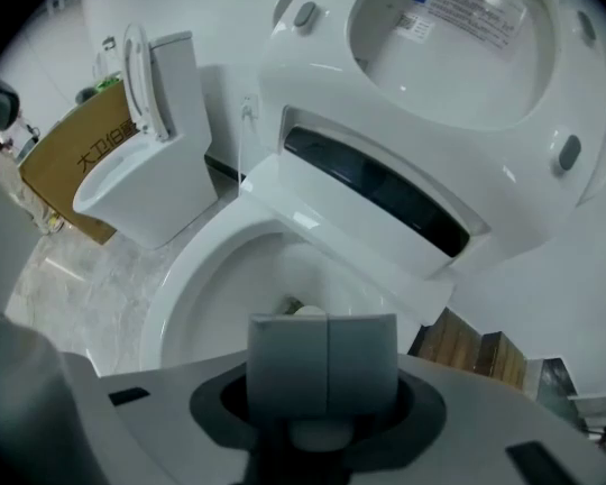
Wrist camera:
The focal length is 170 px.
Tell me the distance from the viewpoint to the surface at 204,331. 10.8 inches
Tell me the distance from the viewpoint to the surface at 430,250. 7.2 inches
Tell me the distance from the viewpoint to the surface at 295,219. 10.4 inches
Tell me the distance from the viewpoint to the surface at 269,174. 11.5 inches
Tell me the distance from the viewpoint to the surface at 375,172. 7.8 inches
Tell me the distance from the viewpoint to the surface at 296,245. 15.2 inches
